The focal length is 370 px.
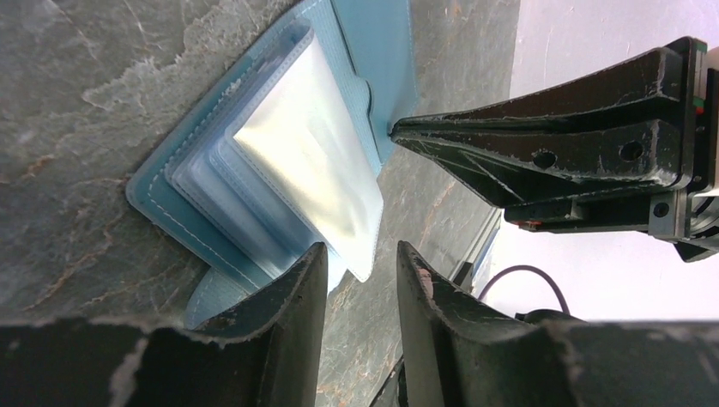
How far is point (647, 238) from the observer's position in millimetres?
534

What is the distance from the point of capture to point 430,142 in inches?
7.63

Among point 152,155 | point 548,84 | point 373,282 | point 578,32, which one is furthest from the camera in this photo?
point 548,84

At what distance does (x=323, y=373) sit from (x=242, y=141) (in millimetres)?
151

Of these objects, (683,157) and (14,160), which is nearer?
(14,160)

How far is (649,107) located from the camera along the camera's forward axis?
0.138 m

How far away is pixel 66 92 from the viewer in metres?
0.083

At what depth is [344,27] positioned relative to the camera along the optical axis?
15.0 cm

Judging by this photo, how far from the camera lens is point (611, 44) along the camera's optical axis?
464mm

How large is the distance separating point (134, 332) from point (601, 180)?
6.74 inches

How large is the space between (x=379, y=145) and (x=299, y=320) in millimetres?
140

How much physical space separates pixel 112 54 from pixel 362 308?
188mm

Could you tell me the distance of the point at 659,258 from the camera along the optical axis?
0.534m

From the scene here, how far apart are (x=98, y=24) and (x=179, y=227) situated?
0.178 feet

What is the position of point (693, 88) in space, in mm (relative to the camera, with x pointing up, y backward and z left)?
(43, -135, -124)

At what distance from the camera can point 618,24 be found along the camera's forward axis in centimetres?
45.3

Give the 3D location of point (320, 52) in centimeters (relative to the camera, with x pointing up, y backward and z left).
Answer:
(5.3, -13.1, 1.4)

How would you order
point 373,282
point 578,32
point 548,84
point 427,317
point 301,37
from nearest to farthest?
point 427,317 < point 301,37 < point 373,282 < point 578,32 < point 548,84

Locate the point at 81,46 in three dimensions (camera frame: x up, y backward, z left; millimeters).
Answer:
(35, -84, 62)

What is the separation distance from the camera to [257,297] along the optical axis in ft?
0.296

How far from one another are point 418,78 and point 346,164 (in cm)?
11.4

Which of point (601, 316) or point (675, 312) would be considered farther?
point (601, 316)

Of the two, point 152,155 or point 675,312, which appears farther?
point 675,312
